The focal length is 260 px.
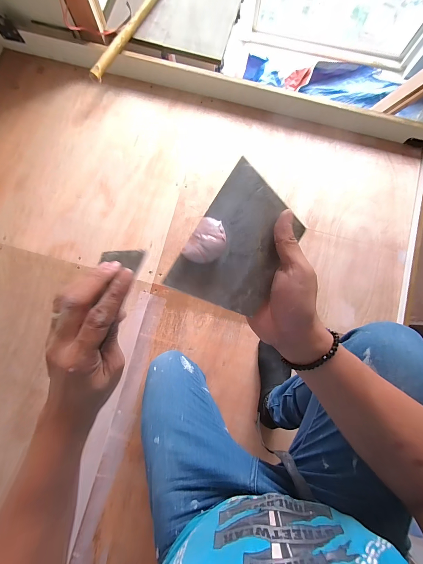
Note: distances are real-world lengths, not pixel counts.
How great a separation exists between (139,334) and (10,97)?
946 mm

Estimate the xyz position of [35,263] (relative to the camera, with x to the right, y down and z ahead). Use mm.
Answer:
(-551, -59, 800)

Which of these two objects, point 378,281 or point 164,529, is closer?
point 164,529

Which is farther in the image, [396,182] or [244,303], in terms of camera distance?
[396,182]

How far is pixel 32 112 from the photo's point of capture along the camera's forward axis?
0.886m

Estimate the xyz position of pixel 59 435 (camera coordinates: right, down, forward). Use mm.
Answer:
(-158, 159, 266)

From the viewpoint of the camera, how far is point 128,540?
0.693 m

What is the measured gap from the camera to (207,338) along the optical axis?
2.577 feet

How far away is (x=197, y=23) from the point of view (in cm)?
83.6

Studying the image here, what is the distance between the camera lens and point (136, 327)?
31.03 inches

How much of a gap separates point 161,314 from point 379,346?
23.30 inches

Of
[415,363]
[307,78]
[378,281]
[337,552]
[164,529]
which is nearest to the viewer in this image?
[337,552]

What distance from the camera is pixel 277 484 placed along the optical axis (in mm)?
414

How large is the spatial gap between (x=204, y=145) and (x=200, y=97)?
0.611ft

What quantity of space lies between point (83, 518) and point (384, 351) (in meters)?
0.885

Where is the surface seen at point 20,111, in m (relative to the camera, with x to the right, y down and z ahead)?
(-0.664, -0.591, 0.888)

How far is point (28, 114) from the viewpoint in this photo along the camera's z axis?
0.883 metres

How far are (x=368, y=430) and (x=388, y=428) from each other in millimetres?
20

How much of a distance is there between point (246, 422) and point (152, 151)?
92.2 cm

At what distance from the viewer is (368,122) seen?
0.833 metres

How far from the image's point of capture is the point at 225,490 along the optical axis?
1.427 ft

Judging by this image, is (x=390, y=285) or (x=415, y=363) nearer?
(x=415, y=363)

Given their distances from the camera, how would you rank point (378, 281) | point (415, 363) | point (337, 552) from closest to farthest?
point (337, 552) → point (415, 363) → point (378, 281)
